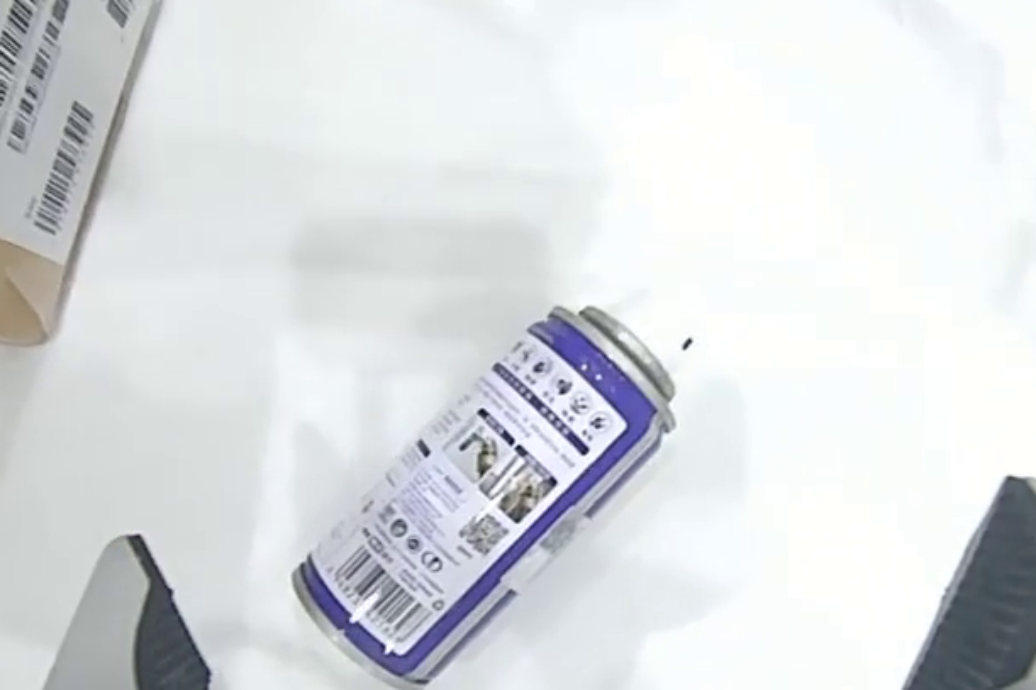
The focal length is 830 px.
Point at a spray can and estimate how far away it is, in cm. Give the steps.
Pixel: (489, 495)
Edge pixels: (341, 647), (638, 342)
Size in pixels = sqrt((638 - 341)^2 + (647 - 342)^2) = 426 px
True size: about 9.7 cm
Distance from the camera = focal length * true size / size in pixels = 830 * 9.7 / 426 = 18.9 cm
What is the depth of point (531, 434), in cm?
18.7
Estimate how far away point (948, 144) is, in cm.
23.7
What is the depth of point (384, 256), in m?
0.225
